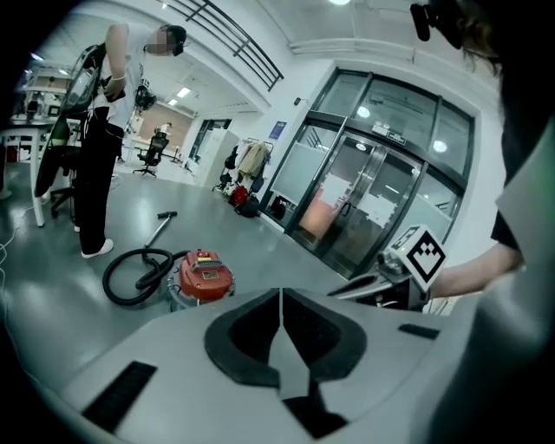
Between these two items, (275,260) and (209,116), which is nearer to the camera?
(275,260)

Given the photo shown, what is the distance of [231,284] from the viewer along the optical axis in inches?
22.20

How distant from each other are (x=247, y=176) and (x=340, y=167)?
6.633 feet

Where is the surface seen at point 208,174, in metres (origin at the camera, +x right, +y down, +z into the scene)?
(-1.948, -1.286, 3.153)

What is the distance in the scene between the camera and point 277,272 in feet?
4.89

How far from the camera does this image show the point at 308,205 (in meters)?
2.60

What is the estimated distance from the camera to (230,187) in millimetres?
2838

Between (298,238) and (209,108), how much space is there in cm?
648.4

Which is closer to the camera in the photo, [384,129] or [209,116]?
[384,129]

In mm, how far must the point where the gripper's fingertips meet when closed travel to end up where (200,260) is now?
576

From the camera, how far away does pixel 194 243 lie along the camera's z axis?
1.19 meters

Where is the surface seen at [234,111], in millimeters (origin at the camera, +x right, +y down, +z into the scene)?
(-1611, -3869, 3607)

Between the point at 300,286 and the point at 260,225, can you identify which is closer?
the point at 300,286

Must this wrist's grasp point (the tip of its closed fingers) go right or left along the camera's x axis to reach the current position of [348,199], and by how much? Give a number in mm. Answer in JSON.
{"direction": "right", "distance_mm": 1208}

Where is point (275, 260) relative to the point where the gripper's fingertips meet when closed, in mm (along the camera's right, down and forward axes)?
(-82, 459, 1594)

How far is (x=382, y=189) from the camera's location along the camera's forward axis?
1.89 meters

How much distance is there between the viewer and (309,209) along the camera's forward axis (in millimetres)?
2594

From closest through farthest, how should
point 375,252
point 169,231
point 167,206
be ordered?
point 169,231 < point 167,206 < point 375,252

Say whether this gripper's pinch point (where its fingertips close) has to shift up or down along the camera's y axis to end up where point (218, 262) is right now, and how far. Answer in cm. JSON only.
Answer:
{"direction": "down", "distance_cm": 12.5}

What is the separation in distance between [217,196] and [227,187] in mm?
323

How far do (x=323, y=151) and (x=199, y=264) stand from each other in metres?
2.84

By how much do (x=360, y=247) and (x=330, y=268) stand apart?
0.67 metres

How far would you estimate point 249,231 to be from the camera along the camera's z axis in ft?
6.92

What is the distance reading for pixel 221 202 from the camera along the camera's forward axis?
8.740 ft

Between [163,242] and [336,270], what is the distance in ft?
8.53

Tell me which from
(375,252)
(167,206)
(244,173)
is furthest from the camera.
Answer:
(244,173)

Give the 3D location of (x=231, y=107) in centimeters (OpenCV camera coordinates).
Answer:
(-167.8, -393.4, 348.7)
